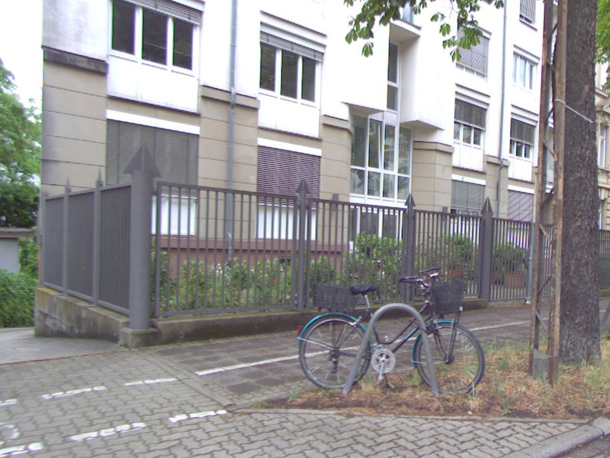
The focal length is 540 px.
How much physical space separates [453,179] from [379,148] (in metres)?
3.46

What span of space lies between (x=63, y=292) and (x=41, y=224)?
7.37 ft

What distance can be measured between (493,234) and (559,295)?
260 inches

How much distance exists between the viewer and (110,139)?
1282 centimetres

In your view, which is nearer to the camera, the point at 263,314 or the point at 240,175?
the point at 263,314

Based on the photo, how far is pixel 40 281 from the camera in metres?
11.8

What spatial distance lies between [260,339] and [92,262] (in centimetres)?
318

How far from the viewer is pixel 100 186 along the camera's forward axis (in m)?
8.61

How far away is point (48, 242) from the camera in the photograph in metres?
11.4

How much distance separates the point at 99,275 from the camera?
861cm

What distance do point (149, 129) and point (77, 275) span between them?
4728mm

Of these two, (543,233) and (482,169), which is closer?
(543,233)

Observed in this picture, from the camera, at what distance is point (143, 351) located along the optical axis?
6806 millimetres

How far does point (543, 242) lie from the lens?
5307mm

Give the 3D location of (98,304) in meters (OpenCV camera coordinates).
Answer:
(-3.09, 1.11, 8.64)

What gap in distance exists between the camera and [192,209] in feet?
45.8

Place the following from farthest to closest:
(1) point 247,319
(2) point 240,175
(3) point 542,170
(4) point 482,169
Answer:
1. (4) point 482,169
2. (2) point 240,175
3. (1) point 247,319
4. (3) point 542,170

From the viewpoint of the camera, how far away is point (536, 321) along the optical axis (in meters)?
5.28

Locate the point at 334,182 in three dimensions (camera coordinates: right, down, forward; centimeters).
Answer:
(92, -135, 1638)

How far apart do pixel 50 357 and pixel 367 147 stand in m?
13.1

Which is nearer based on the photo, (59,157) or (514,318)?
(514,318)

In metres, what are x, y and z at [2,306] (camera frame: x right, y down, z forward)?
(-9.66, 2.45, 18.91)

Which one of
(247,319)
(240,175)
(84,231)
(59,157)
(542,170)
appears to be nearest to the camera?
(542,170)
